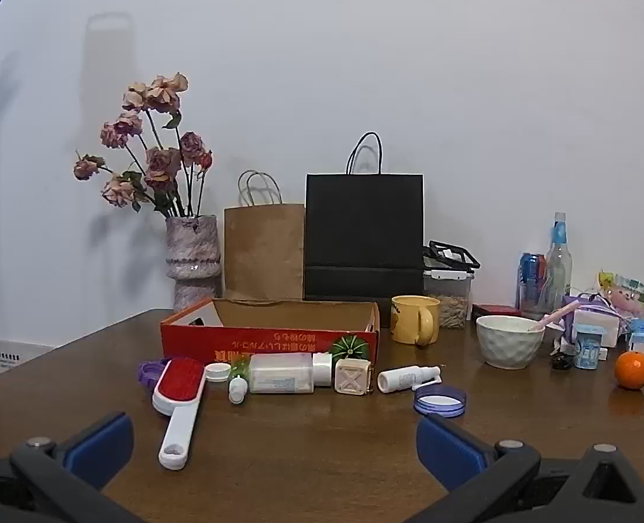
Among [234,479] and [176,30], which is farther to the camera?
[176,30]

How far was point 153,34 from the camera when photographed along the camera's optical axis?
41.39 inches

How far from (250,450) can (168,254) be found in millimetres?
684

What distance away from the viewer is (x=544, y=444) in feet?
1.29

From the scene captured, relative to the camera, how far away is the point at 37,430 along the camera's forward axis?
1.297 feet

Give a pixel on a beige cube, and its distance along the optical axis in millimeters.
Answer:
(353, 377), 542 millimeters

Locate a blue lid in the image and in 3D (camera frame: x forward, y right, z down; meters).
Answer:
(440, 401), at (0.500, 0.147, 0.166)

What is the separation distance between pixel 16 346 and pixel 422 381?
137.1 cm

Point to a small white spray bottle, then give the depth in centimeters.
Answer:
(407, 377), 55.3 centimeters

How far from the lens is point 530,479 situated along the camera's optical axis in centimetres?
7.4

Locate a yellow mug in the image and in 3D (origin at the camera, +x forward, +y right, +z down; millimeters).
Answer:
(416,319), at (770, 172, 101)

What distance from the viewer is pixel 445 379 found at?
60.2 centimetres

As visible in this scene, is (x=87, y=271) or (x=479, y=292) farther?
(x=87, y=271)

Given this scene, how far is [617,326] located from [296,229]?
27.59 inches

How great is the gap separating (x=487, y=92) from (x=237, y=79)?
612 mm

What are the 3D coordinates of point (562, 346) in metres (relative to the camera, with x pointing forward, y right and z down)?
(0.704, 0.448, 0.141)

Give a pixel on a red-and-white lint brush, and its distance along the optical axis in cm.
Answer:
(182,401), 44.9 cm

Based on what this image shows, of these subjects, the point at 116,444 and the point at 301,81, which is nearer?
the point at 116,444

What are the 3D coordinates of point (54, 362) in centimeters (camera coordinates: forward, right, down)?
(63.3, -45.8, 16.5)

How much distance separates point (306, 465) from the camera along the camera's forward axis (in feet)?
1.22

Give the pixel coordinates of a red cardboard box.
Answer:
(270, 339)

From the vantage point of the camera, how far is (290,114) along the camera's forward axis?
101.7cm

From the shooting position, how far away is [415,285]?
896 millimetres
